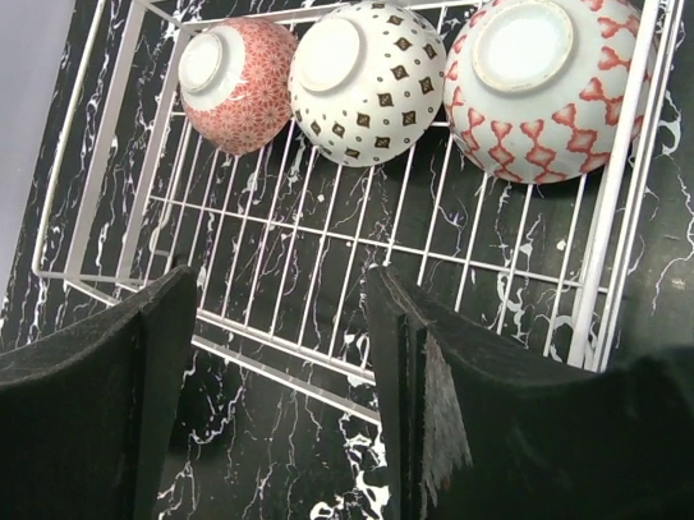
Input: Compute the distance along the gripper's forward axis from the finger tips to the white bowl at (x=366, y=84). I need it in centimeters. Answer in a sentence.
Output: The forward distance from the fingertips along the approach axis to the white bowl at (x=366, y=84) is 17.5 centimeters.
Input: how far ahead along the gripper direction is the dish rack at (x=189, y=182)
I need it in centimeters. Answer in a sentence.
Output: Depth-wise, along the approach, the dish rack at (x=189, y=182) lies in front of the fingers by 27.9 centimeters.
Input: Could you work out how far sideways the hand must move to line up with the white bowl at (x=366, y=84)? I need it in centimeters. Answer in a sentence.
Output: In the left-right direction, the white bowl at (x=366, y=84) is displaced from the claw by 4.6 centimeters right.
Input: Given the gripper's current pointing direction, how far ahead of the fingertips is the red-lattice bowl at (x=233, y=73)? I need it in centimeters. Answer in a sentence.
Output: The fingertips would draw even with the red-lattice bowl at (x=233, y=73) after a forward move of 24.0 centimeters.
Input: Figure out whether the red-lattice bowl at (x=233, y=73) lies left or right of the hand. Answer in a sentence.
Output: The red-lattice bowl at (x=233, y=73) lies to the gripper's left.
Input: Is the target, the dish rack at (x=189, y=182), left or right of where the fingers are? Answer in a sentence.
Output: To bring the tool in line with the dish rack at (x=189, y=182), nudge it left.
